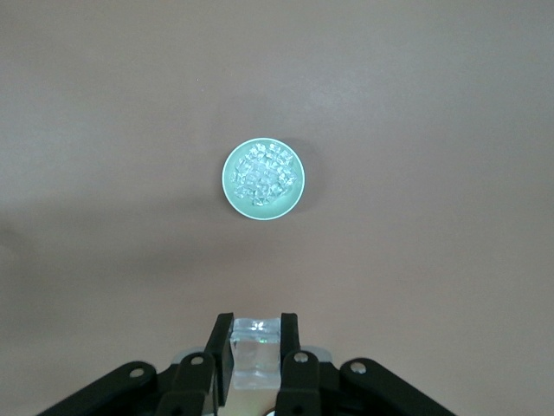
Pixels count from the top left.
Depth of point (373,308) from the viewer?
Approximately 25.6 inches.
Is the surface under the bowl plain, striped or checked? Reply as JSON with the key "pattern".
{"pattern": "plain"}
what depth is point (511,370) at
It's 26.7 inches away.
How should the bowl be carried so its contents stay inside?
Keep it upright and level.
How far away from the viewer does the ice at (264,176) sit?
About 22.5 inches from the camera.
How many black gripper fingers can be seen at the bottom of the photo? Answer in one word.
Two
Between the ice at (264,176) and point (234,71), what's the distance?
I get 7.2 inches.
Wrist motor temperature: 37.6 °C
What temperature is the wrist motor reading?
The wrist motor is reading 37.6 °C.
